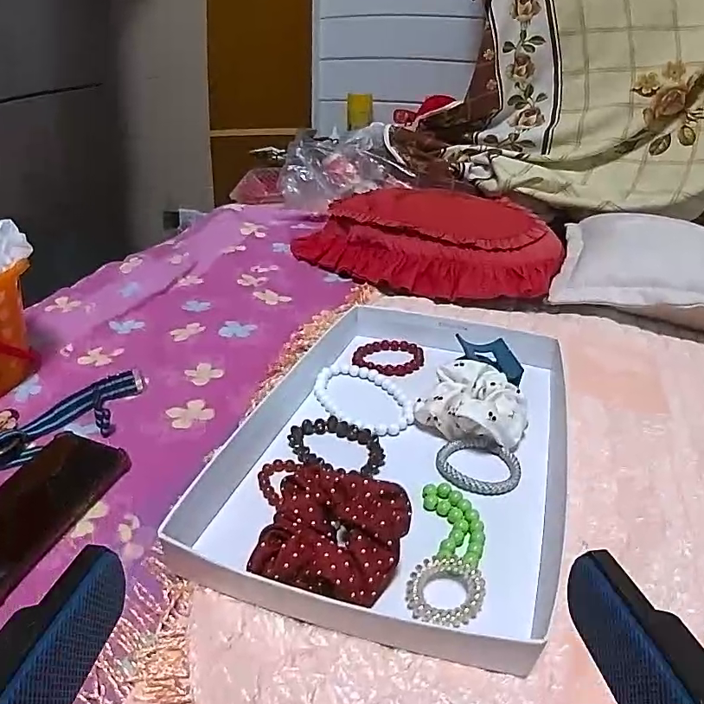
1. If the dark phone and the dark red polka-dot scrunchie near x=332, y=534 traded places in a tray, with the dark phone moving to where the dark red polka-dot scrunchie near x=332, y=534 is, which way in the image would the dark phone move, right or left?
right
2. Suppose a camera move to centre the dark phone is too small. Which side of centre will the dark phone still be on, right or left?
left
3. Taking image rows numbered from the bottom, is the row of the cream dotted scrunchie near x=475, y=404 minus the row of the dark red polka-dot scrunchie near x=332, y=534 positive or negative?
positive
